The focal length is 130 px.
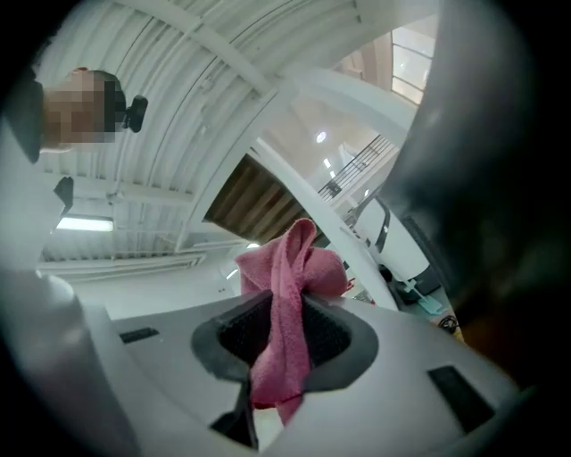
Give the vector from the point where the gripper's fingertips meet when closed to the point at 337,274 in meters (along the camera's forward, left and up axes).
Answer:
(0.001, -0.055, 0.011)

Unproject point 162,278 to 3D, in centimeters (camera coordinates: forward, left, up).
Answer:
(203.6, 233.7, -102.0)

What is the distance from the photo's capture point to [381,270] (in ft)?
3.536

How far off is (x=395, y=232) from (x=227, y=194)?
219.9 centimetres

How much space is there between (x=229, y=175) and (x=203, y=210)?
68.7cm

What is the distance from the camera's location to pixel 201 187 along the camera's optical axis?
1.644m

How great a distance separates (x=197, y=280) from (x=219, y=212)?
168.0cm

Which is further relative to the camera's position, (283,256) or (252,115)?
(252,115)

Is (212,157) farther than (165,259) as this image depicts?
No

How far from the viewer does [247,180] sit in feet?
6.605

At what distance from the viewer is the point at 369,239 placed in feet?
3.834

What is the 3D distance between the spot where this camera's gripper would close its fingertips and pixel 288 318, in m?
0.026

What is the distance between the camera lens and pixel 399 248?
0.942 m

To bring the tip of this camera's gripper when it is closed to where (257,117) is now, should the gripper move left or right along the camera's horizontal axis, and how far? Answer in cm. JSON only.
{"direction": "left", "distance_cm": 27.0}

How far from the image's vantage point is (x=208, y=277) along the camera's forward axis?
9.341ft

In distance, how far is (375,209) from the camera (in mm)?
1074

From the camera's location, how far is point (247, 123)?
50.21 inches

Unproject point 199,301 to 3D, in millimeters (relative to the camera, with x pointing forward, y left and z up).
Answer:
(2308, 1698, -1544)

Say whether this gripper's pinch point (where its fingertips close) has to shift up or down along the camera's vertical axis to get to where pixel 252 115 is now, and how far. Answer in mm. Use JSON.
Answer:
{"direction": "up", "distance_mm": 1267}

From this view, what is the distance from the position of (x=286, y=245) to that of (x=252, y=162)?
1.972 meters

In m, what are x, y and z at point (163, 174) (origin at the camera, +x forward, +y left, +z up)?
(1.327, 1.505, 0.655)

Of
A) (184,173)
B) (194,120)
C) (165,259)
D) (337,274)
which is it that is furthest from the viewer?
(165,259)

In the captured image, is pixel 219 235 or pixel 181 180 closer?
pixel 181 180

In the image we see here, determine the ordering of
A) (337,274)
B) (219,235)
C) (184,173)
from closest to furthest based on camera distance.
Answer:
(337,274) → (184,173) → (219,235)

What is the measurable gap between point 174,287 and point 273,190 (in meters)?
2.666

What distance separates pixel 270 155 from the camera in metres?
1.364

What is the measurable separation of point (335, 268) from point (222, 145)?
6.046 ft
